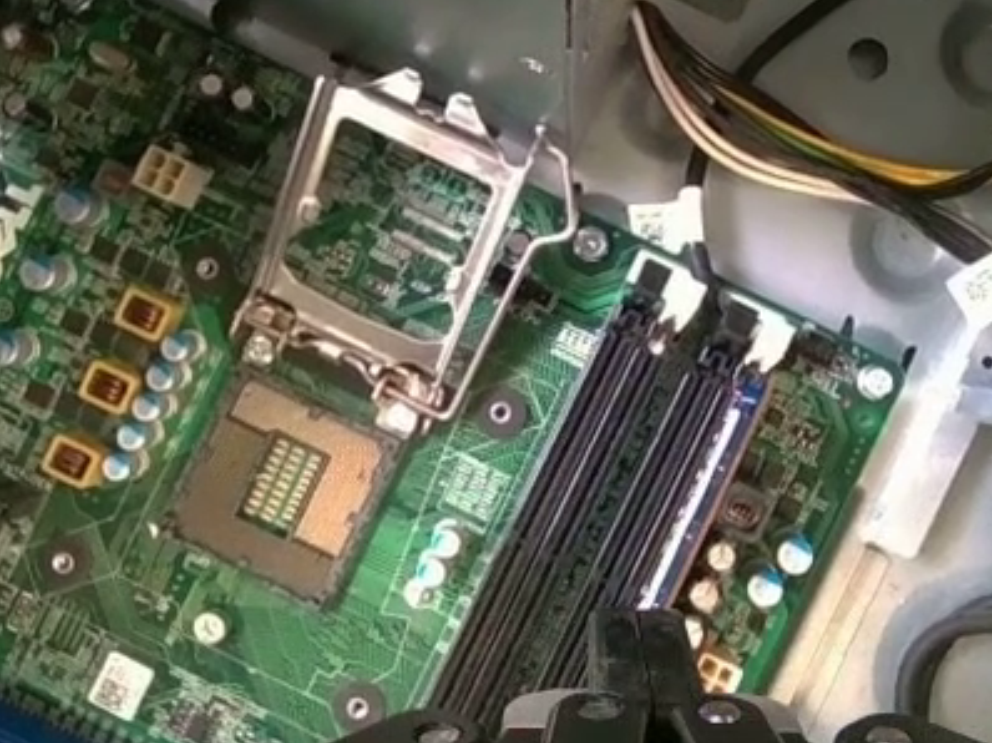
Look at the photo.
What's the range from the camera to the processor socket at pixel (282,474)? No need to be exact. Its depth is about 9 inches.
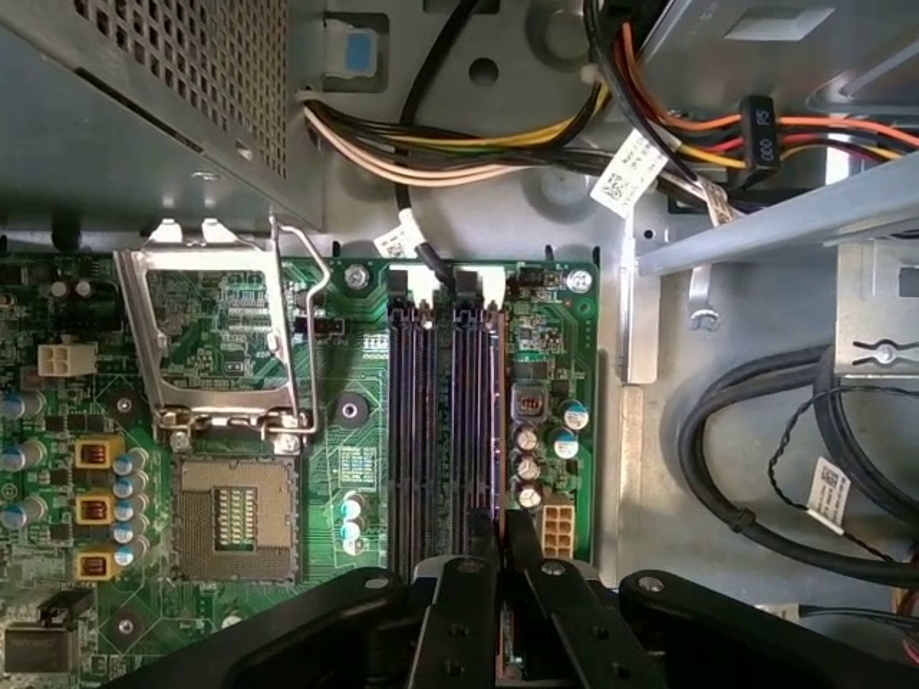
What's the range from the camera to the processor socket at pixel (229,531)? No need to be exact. Its depth is about 7 inches.
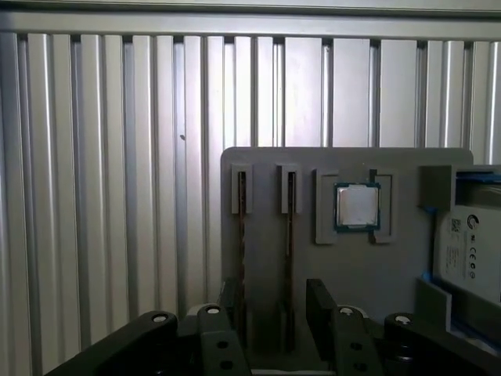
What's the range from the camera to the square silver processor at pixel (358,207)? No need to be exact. Its depth is about 9 inches.
